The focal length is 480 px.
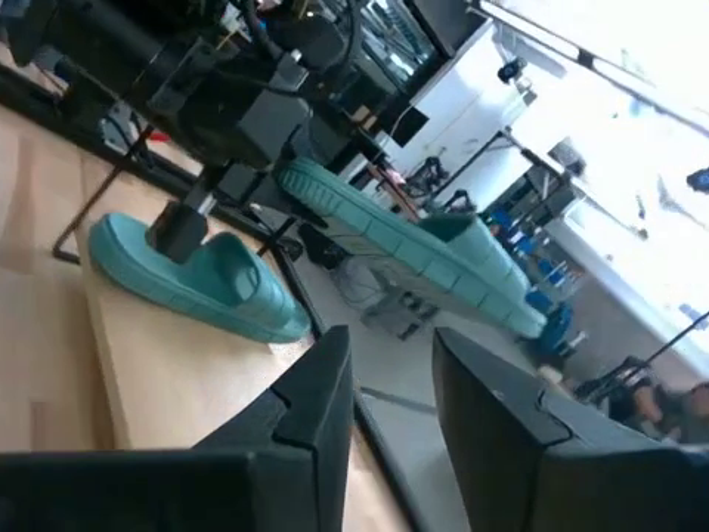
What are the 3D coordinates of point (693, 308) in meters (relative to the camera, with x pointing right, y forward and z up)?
(2.953, 4.142, -0.367)

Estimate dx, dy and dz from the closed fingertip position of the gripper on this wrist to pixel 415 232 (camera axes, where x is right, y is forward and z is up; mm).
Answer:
(31, 221, 40)

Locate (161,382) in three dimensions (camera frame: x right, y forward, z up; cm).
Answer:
(-14.9, 37.2, -8.9)

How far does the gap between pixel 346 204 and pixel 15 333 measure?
0.268 meters

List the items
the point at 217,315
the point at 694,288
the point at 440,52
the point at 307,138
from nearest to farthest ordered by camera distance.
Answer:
the point at 307,138 < the point at 217,315 < the point at 694,288 < the point at 440,52

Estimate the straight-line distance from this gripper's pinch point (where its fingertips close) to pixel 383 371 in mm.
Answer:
3319

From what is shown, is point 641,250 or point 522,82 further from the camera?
point 522,82

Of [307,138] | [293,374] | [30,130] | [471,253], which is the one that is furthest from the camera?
[30,130]

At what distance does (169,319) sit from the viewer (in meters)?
0.434

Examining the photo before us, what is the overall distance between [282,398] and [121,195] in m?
0.629

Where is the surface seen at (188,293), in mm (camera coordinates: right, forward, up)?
(-151, 438, -25)

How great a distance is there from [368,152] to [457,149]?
4.229 feet

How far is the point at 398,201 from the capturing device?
393.8cm

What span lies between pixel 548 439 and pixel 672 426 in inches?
151.28

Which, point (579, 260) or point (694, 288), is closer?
point (694, 288)

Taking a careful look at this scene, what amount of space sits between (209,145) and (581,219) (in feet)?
16.478

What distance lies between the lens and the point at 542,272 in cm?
484.4

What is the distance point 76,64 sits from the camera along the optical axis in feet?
0.846

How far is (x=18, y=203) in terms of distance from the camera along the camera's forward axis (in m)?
0.465

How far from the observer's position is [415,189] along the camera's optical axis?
4.276m

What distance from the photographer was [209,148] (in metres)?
0.281

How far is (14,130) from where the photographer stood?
21.48 inches

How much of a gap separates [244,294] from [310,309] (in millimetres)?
309

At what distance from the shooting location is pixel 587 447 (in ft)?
0.188

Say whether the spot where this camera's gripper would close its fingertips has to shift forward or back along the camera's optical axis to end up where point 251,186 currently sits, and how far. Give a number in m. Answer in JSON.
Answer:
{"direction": "forward", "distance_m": 0.196}

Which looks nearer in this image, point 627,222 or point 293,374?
point 293,374

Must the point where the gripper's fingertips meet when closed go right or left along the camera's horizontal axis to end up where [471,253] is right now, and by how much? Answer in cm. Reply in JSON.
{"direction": "right", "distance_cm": 7.5}
